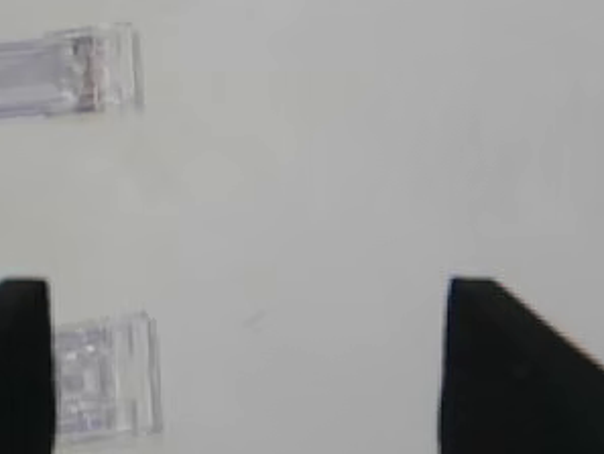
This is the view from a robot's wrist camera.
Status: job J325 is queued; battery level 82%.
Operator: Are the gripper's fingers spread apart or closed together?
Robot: The gripper's fingers are spread apart.
Operator: Could you estimate how far the spot seen at <100, 377> is from the camera, in inches? Tell me briefly.
Robot: 13.0 inches.
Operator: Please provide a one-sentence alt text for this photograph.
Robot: Two clear plastic items lie on a pale surface at the left of a view framed by black gripper fingers.
Operator: Under 2 inches from the camera, the spot at pixel <544, 351>? Reply YES or NO.
Robot: NO
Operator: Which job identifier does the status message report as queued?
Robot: Job J325
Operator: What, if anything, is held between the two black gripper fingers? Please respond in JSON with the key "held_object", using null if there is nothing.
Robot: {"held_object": null}
